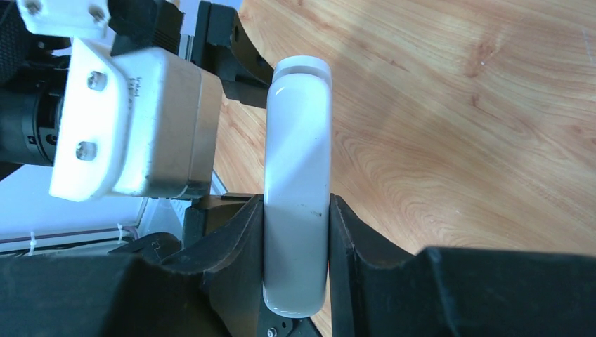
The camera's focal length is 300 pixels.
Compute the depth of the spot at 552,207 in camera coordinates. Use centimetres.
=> 18.6 centimetres.
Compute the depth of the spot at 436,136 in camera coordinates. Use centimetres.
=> 23.5 centimetres.
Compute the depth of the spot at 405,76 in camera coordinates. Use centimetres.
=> 25.4 centimetres.
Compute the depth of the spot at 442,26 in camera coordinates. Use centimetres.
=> 23.4 centimetres.
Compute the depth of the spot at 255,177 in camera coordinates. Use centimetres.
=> 38.6 centimetres.
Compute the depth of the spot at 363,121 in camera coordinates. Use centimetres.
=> 28.1 centimetres.
